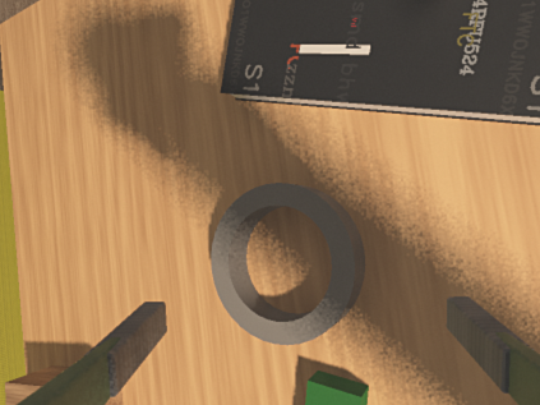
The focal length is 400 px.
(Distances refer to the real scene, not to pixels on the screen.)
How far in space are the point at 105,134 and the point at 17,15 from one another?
19.6 cm

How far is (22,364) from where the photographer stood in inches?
23.67

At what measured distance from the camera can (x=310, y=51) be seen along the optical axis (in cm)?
25.5

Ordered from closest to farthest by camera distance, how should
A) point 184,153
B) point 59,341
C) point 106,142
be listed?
point 184,153
point 106,142
point 59,341

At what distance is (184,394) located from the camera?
0.32 m

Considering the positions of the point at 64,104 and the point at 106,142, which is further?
the point at 64,104

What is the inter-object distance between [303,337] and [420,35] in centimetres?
19.5

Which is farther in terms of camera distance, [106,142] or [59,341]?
[59,341]

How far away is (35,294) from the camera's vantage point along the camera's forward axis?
1.368ft

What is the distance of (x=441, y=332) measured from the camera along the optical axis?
9.16 inches

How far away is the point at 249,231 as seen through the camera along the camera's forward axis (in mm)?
293

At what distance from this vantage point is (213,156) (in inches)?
12.40

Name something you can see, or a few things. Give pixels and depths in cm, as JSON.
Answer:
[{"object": "book", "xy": [432, 38], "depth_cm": 21.9}]

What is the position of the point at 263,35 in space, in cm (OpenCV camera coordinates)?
(-0.4, -11.5, 27.2)

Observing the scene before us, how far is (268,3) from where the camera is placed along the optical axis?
0.888 feet

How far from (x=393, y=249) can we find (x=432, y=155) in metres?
0.06

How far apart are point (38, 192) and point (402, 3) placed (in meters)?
0.38

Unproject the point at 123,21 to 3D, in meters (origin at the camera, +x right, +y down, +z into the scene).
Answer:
(-0.132, -0.164, 0.366)
